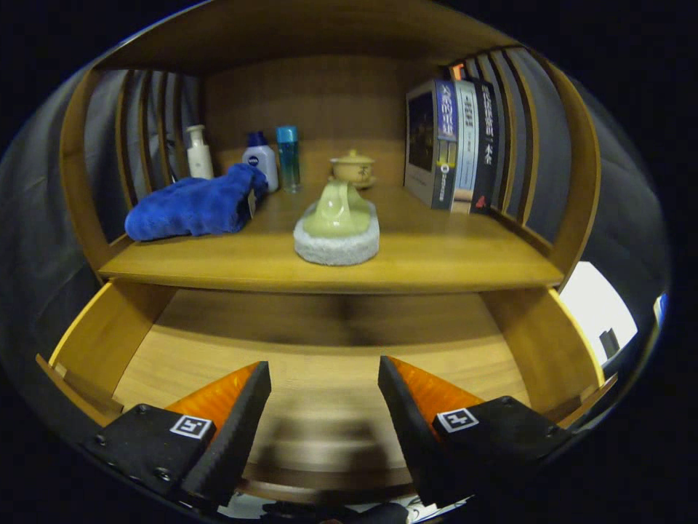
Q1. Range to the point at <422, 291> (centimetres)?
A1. Depth: 18.3 cm.

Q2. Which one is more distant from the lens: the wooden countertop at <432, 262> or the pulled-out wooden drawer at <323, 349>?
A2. The pulled-out wooden drawer, by depth.

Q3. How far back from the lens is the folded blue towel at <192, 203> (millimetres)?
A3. The camera is 216 mm from the folded blue towel at <192, 203>.

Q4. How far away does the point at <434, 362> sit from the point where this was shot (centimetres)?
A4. 24.4 cm or so.

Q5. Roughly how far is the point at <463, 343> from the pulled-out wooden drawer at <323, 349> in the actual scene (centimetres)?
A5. Roughly 18.0 cm.

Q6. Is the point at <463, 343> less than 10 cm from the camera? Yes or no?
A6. no

